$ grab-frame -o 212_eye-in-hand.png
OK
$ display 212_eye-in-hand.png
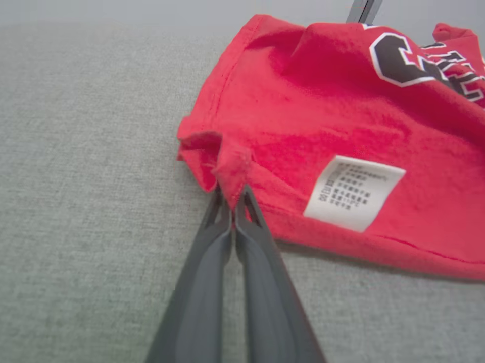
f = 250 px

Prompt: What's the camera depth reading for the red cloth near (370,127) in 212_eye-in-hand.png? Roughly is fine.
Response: 160 mm

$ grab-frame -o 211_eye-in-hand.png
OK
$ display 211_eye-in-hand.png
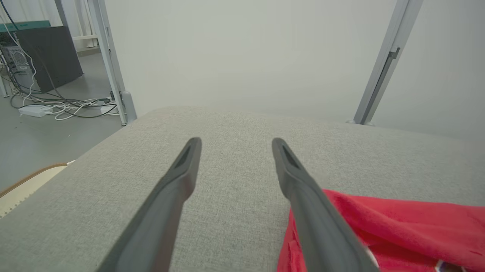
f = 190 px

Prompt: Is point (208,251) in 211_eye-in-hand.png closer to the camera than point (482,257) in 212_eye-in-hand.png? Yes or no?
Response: no

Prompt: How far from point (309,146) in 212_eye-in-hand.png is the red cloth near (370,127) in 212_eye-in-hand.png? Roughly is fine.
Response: 46 mm

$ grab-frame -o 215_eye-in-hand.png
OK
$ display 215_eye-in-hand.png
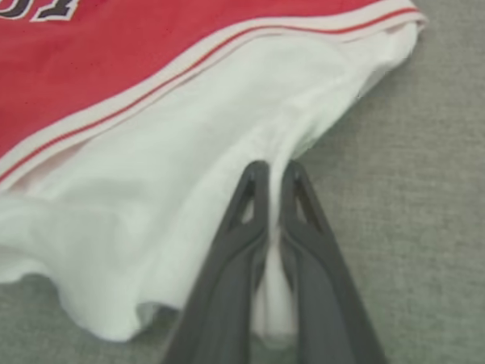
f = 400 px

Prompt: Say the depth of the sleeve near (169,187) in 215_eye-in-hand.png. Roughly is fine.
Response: 109 mm

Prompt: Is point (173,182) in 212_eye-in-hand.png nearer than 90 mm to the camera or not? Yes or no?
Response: no

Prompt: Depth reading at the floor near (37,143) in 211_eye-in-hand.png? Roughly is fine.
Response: 981 mm

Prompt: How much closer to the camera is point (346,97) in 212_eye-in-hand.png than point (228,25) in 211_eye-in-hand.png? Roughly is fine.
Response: 444 mm

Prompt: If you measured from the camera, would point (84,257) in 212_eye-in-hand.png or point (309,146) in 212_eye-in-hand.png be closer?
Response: point (84,257) in 212_eye-in-hand.png

